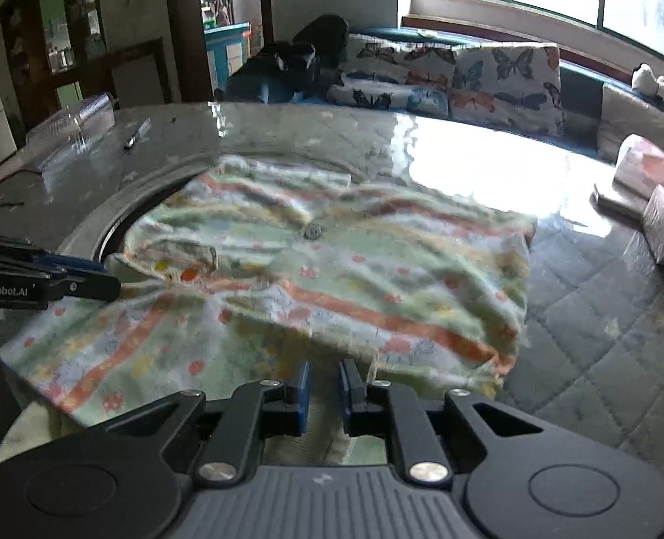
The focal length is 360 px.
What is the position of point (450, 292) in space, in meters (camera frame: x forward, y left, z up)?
(0.226, -0.077, -0.015)

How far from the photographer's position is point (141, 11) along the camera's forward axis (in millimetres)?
1974

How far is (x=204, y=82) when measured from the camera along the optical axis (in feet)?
8.222

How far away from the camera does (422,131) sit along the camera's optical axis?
1.527ft

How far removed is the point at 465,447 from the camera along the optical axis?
6.9 centimetres

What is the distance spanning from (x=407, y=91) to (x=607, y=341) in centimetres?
162.6

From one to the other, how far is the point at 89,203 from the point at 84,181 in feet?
0.291

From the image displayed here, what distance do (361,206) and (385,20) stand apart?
77.47 inches

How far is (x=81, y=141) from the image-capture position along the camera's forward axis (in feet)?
1.587

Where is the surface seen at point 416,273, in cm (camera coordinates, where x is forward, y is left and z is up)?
(24.1, -5.7, -0.3)

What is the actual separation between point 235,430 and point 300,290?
0.168 m

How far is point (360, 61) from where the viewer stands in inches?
65.27

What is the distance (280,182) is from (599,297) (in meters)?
0.315

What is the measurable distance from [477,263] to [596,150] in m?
1.767

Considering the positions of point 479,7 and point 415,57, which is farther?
point 479,7

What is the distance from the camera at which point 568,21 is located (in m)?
1.634

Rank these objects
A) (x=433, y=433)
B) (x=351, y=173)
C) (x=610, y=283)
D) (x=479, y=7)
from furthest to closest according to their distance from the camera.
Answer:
(x=479, y=7) → (x=351, y=173) → (x=610, y=283) → (x=433, y=433)

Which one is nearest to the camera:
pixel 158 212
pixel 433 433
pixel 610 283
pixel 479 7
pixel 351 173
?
pixel 433 433

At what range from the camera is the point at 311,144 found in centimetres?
43.1

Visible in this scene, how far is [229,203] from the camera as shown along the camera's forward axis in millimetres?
331

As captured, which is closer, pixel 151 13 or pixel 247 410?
pixel 247 410

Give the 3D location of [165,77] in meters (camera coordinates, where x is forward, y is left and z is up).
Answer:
(2.348, 1.311, 1.546)

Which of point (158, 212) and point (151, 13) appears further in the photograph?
point (151, 13)
